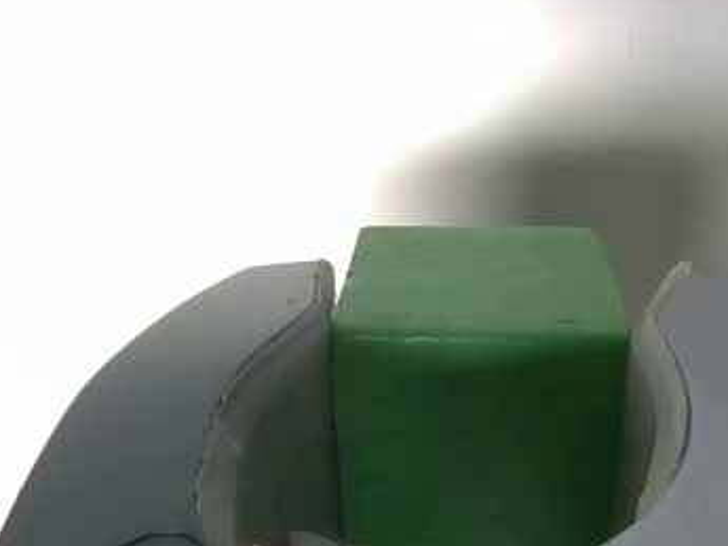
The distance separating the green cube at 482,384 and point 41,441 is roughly 229 mm.
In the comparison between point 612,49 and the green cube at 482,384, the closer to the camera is the green cube at 482,384.
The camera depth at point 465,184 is 221 mm.
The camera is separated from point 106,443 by 83 mm.
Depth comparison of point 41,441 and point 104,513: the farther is point 41,441.
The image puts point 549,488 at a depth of 111 mm.
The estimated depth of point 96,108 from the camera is 227 mm.
